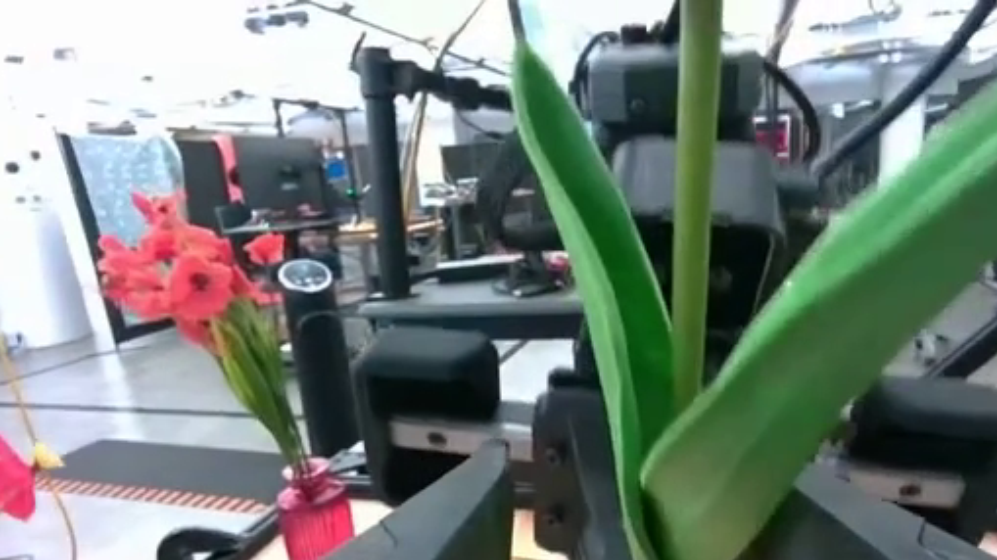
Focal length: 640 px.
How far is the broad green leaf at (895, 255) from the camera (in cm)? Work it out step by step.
Actual size ≈ 1.3 cm
Endpoints: (848, 212), (947, 303)
Size in the image = √((947 − 848)² + (303 − 212)²) = 134 px
Depth = focal length × actual size / size in the image = 640 × 1.3 / 134 = 6.2 cm
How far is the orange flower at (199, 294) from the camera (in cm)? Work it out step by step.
Actual size ≈ 3.5 cm
Endpoints: (199, 257), (199, 320)
Size in the image = 320 − 257 = 63 px
Depth = focal length × actual size / size in the image = 640 × 3.5 / 63 = 35.6 cm
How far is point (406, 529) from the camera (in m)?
0.073
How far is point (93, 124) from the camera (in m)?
4.865
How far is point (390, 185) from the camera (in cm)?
102.9
